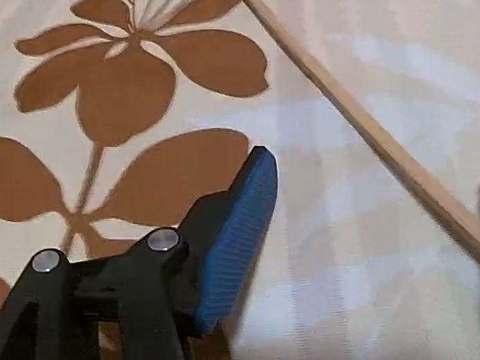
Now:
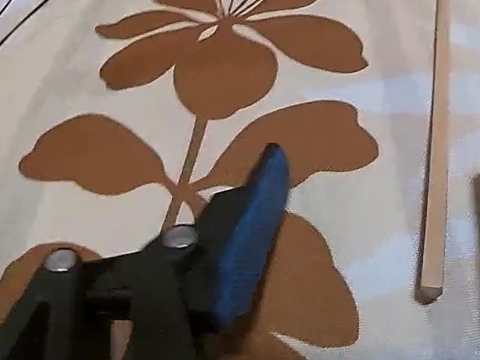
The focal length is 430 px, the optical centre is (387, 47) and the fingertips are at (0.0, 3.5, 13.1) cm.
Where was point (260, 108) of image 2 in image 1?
[153, 134]
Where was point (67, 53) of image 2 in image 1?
out of view
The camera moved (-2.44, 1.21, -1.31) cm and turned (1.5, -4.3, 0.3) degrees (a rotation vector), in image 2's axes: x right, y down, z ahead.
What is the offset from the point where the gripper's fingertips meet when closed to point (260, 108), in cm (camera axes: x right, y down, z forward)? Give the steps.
Same point in image 1: (153, 134)
Lens distortion: too large to triangulate
Depth ≈ 14.5 cm
Right of the camera ≈ -4.5 cm
Down from the camera ≈ 2.1 cm
Offset = (right, down, depth) - fingertips = (-4.5, 2.1, 14.5) - (0.0, 3.5, 13.1) = (-4.5, -1.4, 1.4) cm
Between the fingers? no
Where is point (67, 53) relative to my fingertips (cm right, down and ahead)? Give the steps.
Same point in image 1: out of view, so can't triangulate
Depth ≈ 16.0 cm
Right of the camera ≈ -15.0 cm
Down from the camera ≈ 0.3 cm
Offset = (right, down, depth) - fingertips = (-15.0, 0.3, 16.0) - (0.0, 3.5, 13.1) = (-15.0, -3.2, 2.9) cm
Between the fingers? no
